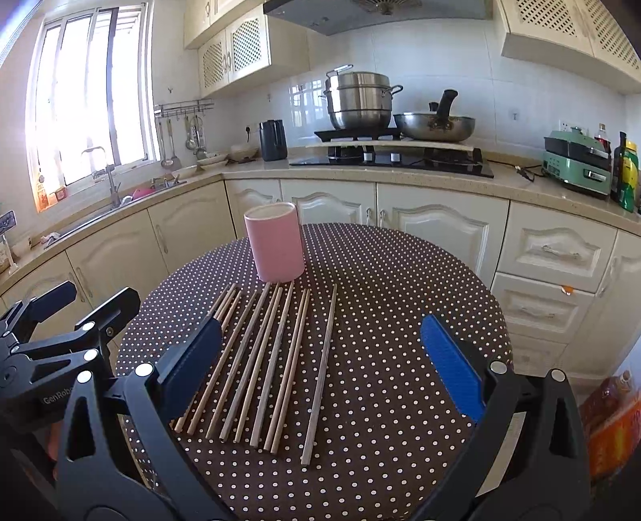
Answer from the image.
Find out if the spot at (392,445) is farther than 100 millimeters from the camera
yes

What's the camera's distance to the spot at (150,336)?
roughly 28.2 centimeters

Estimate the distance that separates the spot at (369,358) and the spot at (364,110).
roughly 89.1 centimeters

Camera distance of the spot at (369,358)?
roughly 24.3 centimeters

